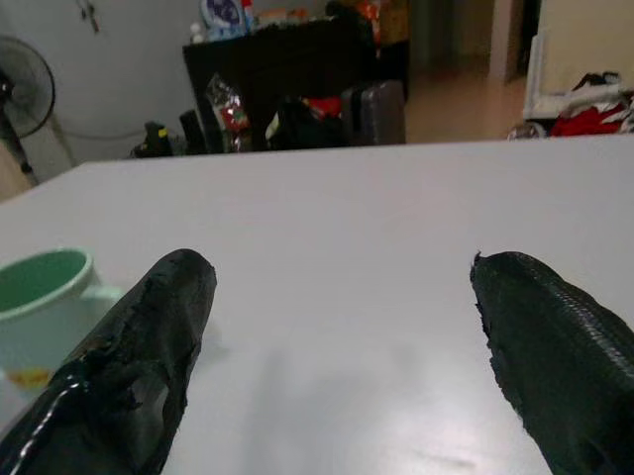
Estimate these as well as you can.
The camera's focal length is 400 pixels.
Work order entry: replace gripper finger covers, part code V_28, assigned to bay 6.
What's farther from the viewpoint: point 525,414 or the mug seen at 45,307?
mug seen at 45,307
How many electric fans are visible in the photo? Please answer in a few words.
One electric fan
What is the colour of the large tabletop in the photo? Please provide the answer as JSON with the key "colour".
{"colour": "white"}
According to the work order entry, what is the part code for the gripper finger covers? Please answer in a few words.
Part code V_28
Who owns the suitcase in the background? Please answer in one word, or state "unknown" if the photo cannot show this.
Unknown
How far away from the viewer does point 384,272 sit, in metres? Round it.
0.34
